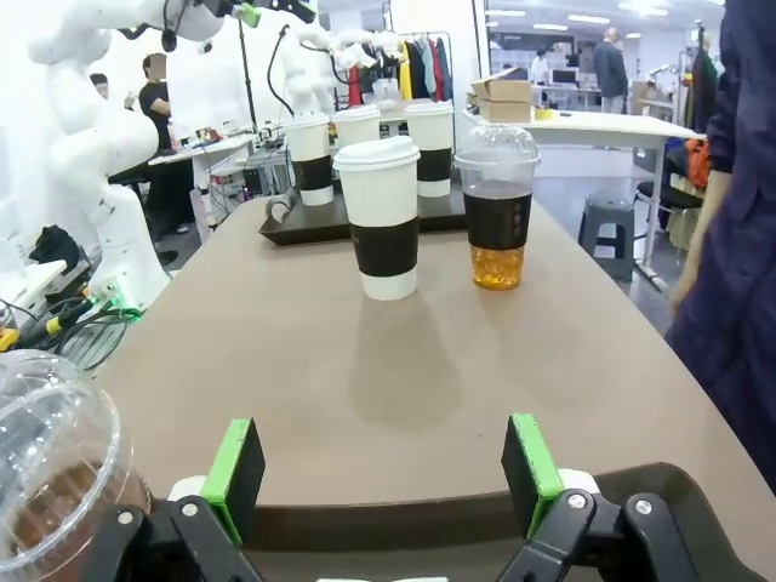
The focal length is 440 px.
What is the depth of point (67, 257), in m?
2.28
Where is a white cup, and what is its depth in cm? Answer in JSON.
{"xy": [378, 170], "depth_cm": 40.4}
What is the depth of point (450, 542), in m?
0.23
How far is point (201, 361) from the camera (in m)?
0.41
